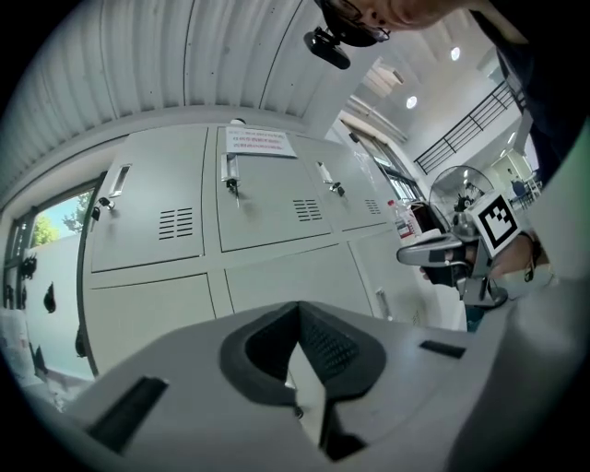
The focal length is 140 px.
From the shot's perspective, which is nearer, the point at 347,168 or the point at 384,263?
the point at 384,263

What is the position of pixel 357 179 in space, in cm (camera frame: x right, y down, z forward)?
(24.5, -22.6, 51.2)

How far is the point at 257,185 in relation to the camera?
31.4cm

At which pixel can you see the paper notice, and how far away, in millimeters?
(260, 141), 383 millimeters

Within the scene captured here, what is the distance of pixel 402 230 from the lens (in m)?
0.550

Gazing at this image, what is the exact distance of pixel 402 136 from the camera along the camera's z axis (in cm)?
382.7

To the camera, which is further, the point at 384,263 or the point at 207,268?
the point at 384,263

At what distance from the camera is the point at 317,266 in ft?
0.951

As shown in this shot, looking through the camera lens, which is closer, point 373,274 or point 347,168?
point 373,274

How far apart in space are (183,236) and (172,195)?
99 millimetres

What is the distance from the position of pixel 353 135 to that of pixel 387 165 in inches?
64.07

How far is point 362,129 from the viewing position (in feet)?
11.564

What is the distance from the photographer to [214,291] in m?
0.200

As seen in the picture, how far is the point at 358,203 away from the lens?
44.5 cm

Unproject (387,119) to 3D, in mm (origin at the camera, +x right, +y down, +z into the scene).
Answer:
(2926, -3730, 3201)

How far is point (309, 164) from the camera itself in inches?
16.70

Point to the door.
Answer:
(148, 217)

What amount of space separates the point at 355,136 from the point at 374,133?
121.09 inches

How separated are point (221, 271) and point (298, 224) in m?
0.185
